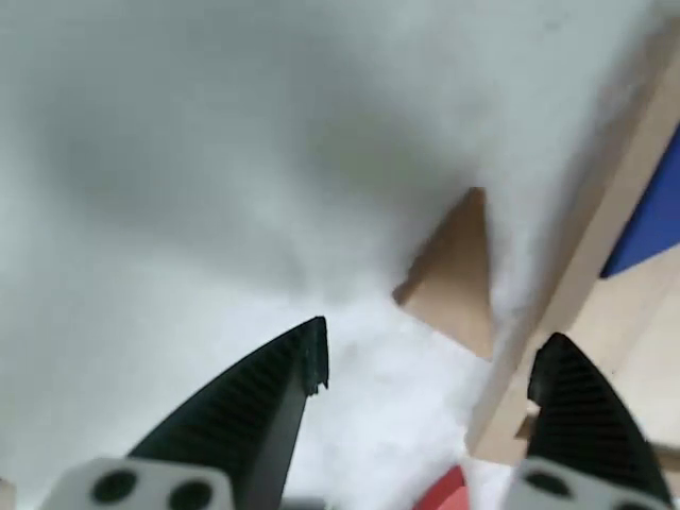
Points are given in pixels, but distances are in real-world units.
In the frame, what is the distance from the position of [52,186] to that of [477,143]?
103mm

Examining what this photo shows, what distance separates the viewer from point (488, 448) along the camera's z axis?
0.158 meters

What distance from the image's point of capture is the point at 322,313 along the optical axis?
0.137 metres

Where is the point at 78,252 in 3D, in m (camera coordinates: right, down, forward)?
(-0.070, -0.001, 0.123)

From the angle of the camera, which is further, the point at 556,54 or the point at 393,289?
the point at 393,289

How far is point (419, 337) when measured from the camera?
0.466ft

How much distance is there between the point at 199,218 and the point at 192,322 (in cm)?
3.2

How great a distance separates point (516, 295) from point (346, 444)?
0.073m

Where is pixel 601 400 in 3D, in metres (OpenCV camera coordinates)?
(0.050, 0.029, 0.096)

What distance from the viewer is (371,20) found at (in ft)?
0.342

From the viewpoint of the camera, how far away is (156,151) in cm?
11.3

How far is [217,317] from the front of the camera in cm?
13.4

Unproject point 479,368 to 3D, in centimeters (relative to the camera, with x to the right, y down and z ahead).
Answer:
(4.0, 3.5, 14.9)

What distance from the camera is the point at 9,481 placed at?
15.2 centimetres

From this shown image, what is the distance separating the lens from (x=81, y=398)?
142 mm

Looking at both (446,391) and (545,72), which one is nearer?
(545,72)

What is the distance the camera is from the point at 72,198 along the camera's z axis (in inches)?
4.59

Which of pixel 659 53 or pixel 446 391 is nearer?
pixel 659 53

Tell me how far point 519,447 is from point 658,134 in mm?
104

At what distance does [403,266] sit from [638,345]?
3.16 inches

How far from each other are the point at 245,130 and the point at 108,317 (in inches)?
2.57
